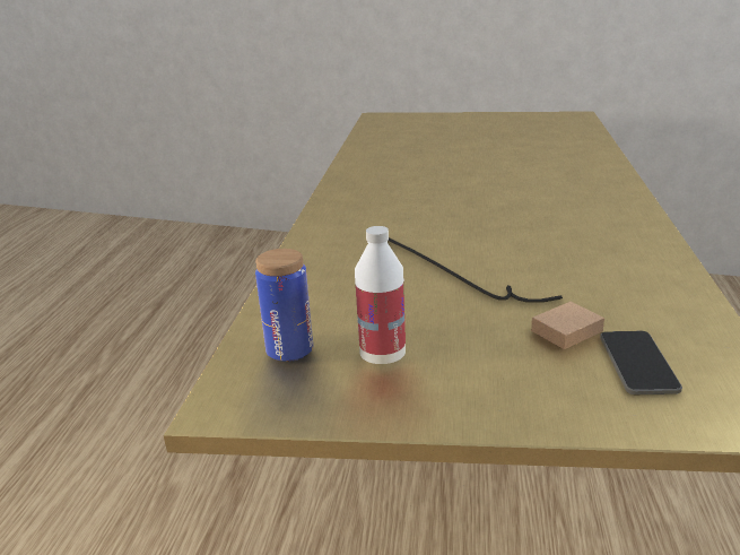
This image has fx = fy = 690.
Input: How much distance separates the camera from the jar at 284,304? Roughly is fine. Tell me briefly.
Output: I'd say 95 cm.
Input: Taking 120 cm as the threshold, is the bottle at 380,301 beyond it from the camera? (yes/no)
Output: no
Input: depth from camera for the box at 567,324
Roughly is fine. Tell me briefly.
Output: Close to 100 cm.
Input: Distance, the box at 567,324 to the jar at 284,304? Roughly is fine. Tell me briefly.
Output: About 41 cm apart.
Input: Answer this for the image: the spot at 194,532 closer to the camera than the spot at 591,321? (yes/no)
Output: no
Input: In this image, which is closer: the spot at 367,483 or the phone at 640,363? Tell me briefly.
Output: The phone at 640,363 is nearer the lens.
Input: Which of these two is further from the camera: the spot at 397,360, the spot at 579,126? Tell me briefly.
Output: My answer is the spot at 579,126.
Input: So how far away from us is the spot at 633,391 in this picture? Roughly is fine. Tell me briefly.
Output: The depth is 88 cm.
